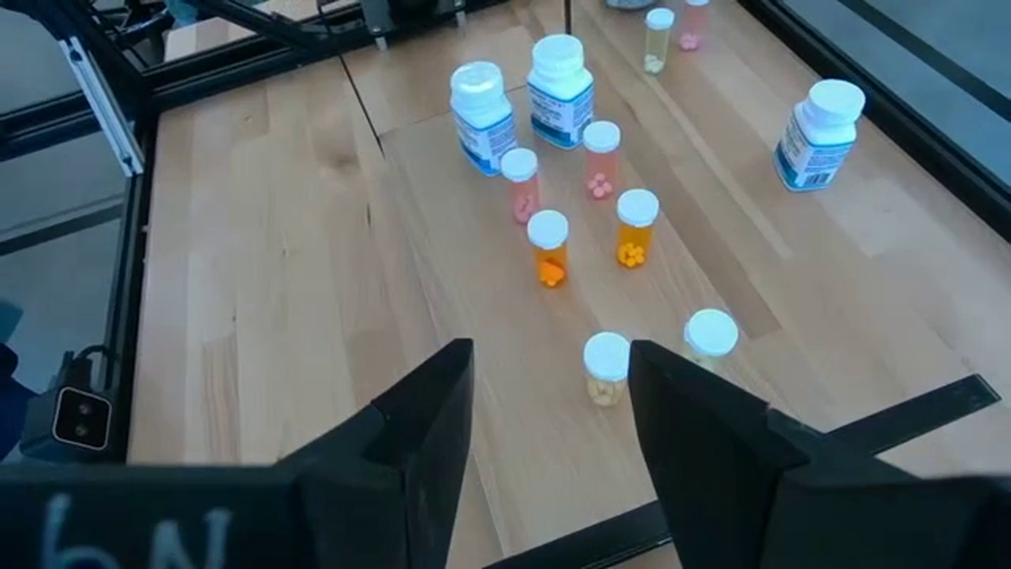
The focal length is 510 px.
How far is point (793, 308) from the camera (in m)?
0.393
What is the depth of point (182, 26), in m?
0.747
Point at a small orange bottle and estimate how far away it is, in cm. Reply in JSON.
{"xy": [548, 223], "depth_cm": 33.5}
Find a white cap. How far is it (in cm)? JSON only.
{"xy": [711, 329], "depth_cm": 28.2}
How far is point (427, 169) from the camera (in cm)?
46.2
